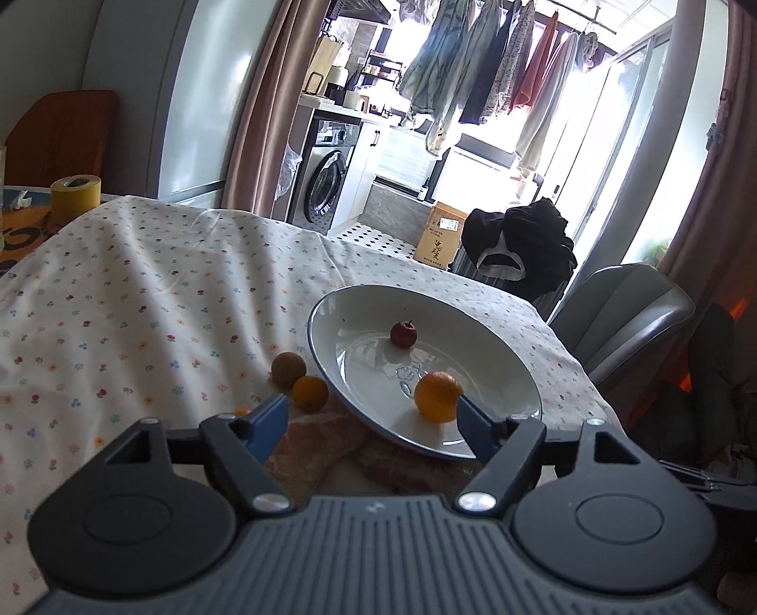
To push the orange at (437, 393) closer to the brownish round fruit at (287, 368), which way in the camera image should the gripper shove it, left or right? Return JSON.

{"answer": "left"}

If the camera were centred on the orange at (437, 393) and should pan to centre the brownish round fruit at (287, 368), which pan direction would be an error, right or left? Return JSON.

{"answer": "right"}

Which side of centre, left or right, is the only one the part of the flowered cloth at (151, 308) is absent from? Return JSON.

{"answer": "right"}

